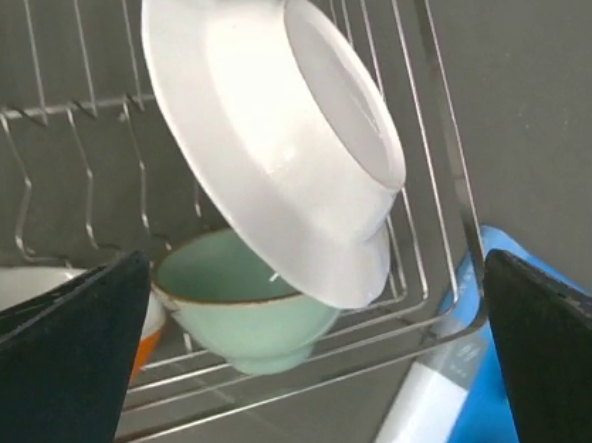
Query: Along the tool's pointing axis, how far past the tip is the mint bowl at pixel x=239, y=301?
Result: Around 4.8 centimetres forward.
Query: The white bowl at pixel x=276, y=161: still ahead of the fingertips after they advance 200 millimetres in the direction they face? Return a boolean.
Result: False
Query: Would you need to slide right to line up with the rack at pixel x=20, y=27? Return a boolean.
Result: False
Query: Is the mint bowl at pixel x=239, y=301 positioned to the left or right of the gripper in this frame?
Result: Looks like left.
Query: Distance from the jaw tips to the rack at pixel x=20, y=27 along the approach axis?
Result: Close to 24.2 centimetres.
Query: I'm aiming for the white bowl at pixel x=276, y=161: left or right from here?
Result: left
